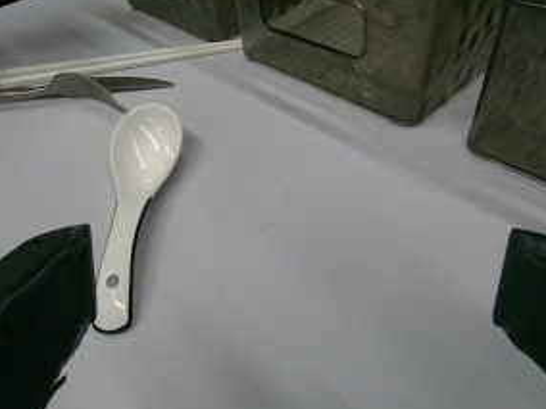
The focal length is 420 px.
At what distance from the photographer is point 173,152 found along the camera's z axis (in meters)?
0.228

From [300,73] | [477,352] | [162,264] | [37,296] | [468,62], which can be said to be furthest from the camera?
[300,73]

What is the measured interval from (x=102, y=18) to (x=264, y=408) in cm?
40.8

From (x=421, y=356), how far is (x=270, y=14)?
0.223 metres

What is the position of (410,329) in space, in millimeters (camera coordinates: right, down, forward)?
(51, 46, 157)

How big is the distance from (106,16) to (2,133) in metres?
0.190

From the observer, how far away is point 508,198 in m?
0.194

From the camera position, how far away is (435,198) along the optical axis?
0.199m

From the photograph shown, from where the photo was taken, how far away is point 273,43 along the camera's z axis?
28.0cm

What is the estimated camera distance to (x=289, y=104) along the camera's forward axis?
0.267 m

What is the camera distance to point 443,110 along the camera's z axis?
9.59 inches

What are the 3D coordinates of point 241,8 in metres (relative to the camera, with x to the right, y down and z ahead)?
(-0.022, -0.134, 0.284)

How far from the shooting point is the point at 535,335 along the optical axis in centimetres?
8.2

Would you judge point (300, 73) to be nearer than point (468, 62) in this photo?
No

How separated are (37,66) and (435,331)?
14.60 inches

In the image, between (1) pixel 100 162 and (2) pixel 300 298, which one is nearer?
(2) pixel 300 298

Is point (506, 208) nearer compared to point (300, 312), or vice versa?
point (300, 312)

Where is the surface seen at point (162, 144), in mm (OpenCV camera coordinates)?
(-62, -33, 231)

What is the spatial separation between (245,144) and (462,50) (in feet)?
0.425

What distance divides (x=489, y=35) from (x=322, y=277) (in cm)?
17.8

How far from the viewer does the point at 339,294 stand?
0.171 metres

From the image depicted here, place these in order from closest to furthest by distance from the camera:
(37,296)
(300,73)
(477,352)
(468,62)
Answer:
(37,296) → (477,352) → (468,62) → (300,73)

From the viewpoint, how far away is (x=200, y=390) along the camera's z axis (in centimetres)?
15.0
